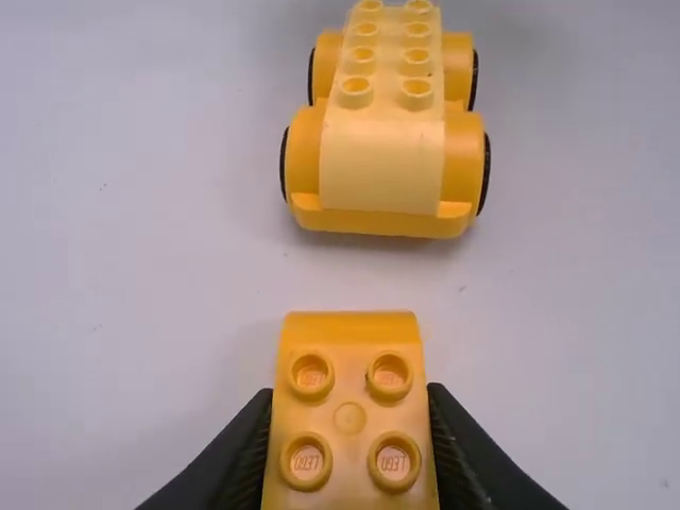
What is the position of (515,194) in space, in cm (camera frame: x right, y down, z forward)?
(5.7, -2.2, 14.3)

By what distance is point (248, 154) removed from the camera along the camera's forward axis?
160mm

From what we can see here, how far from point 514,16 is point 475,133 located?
0.497ft

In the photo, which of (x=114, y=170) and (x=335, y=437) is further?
(x=114, y=170)

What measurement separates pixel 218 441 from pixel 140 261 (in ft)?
0.27

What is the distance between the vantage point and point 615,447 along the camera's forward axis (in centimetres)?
9.5

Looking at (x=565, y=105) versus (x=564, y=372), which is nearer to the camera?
(x=564, y=372)

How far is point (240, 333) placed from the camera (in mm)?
116

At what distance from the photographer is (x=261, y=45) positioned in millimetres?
208

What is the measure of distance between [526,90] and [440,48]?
72mm

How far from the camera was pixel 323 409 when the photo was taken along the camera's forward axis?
0.09 m

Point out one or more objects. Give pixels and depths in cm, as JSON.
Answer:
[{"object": "curved block", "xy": [350, 418], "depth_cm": 8.4}]

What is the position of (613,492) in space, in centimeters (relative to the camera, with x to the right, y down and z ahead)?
(5.8, 5.1, 9.0)

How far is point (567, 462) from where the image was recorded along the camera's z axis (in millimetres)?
94

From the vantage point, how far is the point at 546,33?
0.21 metres

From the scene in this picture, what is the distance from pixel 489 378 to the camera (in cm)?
10.6

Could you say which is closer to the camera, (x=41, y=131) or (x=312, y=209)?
(x=312, y=209)

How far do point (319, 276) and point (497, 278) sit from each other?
0.05 m
